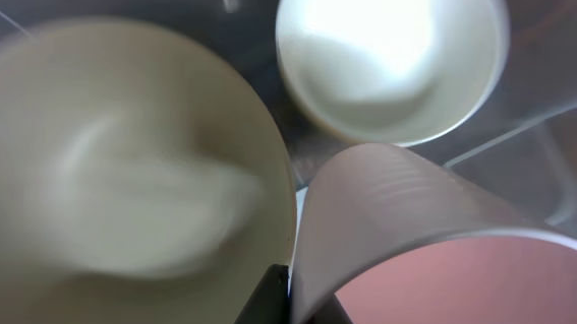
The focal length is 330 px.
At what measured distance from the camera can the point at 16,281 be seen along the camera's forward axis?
0.168 metres

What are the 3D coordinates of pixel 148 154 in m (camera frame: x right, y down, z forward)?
(-0.090, -0.005, 0.211)

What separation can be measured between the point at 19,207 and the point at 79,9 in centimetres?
15.6

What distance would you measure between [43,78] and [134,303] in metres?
0.131

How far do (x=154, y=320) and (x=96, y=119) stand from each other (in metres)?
0.121

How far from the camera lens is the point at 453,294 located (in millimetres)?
119

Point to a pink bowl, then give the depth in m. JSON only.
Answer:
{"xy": [447, 296], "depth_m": 0.120}

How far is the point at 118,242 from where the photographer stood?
0.206 m

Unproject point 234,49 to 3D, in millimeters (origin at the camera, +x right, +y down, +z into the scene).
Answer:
(-39, -82, 241)

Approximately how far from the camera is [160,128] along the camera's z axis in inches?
8.19

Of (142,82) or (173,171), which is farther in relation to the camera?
(173,171)

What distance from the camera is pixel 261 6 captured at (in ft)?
0.796

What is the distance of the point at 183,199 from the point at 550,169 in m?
0.257

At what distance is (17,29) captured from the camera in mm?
246

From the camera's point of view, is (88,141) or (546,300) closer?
(546,300)

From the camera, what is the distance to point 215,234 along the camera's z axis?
20.8cm

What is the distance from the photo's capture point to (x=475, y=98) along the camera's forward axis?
0.172 meters
